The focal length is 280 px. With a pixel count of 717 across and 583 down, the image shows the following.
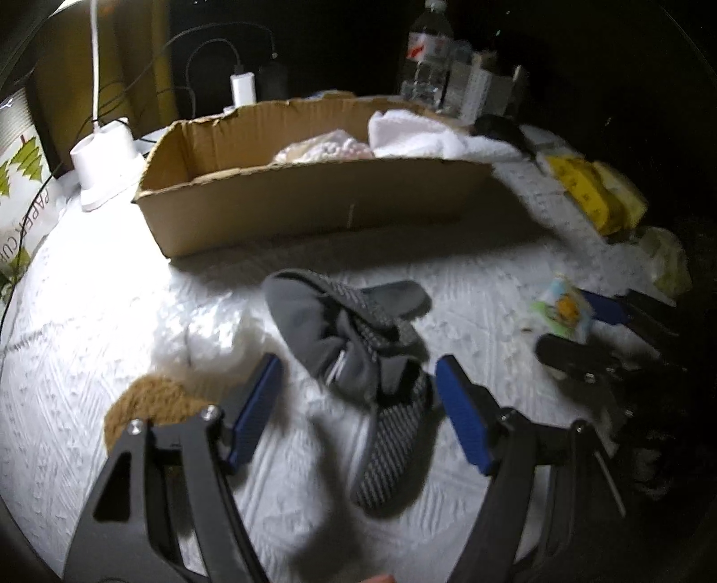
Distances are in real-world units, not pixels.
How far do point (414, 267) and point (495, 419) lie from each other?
0.138 meters

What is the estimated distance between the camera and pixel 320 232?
203 millimetres

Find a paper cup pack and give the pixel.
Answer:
[18, 189]

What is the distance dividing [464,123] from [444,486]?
52.6 cm

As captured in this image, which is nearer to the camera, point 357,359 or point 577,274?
point 357,359

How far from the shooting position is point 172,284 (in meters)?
0.166

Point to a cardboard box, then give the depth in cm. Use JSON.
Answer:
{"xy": [314, 197], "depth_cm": 16.9}

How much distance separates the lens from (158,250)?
0.594 feet

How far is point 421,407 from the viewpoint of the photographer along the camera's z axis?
0.128 meters

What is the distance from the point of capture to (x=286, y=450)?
120mm

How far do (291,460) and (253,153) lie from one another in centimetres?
26.3

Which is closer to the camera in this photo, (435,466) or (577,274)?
(435,466)

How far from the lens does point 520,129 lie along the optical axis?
1.078ft

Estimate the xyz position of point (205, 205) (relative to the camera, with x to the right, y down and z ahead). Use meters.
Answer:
(-0.092, -0.051, 0.144)

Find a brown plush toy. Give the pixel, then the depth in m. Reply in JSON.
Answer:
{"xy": [148, 404], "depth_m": 0.093}

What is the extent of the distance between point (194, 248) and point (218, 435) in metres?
0.152

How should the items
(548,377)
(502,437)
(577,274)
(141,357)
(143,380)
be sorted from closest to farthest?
(502,437) < (143,380) < (141,357) < (548,377) < (577,274)

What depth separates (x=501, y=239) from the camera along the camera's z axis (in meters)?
0.229

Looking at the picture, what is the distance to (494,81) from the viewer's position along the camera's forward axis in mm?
331

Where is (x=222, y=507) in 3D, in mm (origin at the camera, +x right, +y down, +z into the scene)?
(-30, 48, 41)
